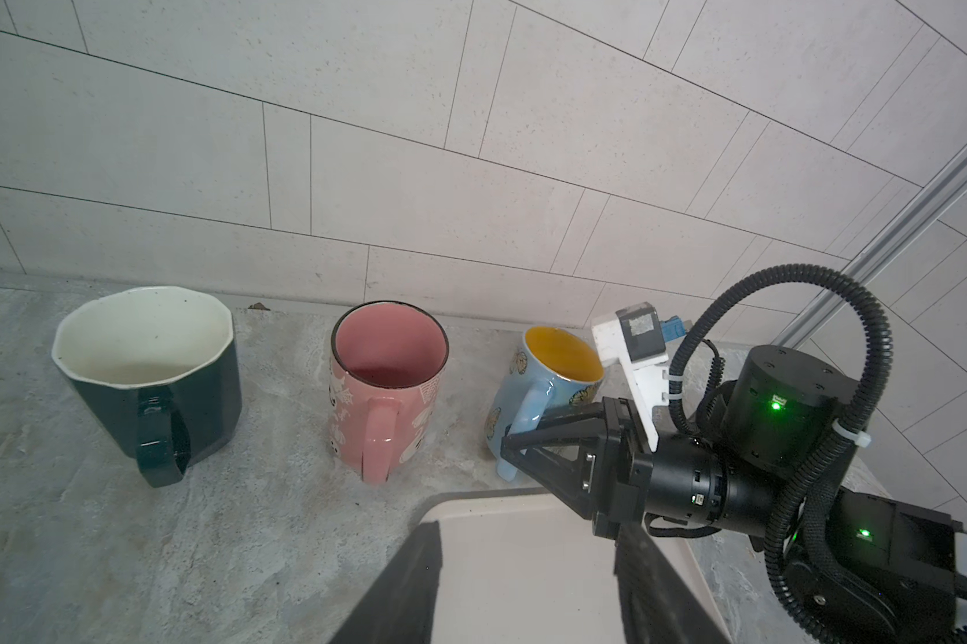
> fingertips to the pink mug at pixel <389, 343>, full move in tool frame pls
0.117 m to the left, 0.084 m down, 0.237 m forward
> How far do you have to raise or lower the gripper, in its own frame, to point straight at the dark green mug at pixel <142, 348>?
0.054 m down
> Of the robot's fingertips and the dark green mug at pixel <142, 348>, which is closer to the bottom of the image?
the robot's fingertips
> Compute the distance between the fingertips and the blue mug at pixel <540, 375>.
0.237 m
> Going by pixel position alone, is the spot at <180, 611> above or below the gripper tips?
below
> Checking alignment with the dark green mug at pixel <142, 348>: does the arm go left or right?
left
